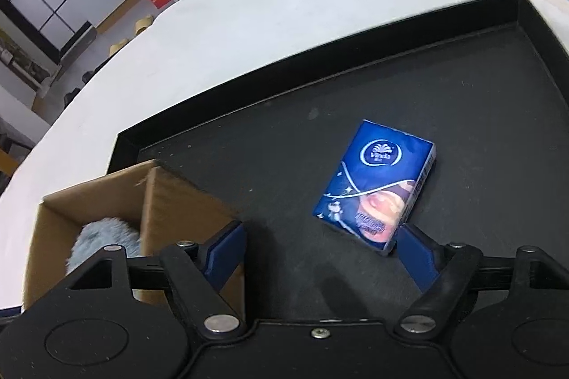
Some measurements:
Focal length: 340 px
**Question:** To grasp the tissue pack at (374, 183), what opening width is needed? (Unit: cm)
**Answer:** 4.7 cm

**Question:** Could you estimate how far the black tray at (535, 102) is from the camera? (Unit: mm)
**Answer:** 177 mm

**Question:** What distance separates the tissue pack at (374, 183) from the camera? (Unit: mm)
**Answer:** 174 mm

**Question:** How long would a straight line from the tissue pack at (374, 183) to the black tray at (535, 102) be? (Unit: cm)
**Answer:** 11.6 cm

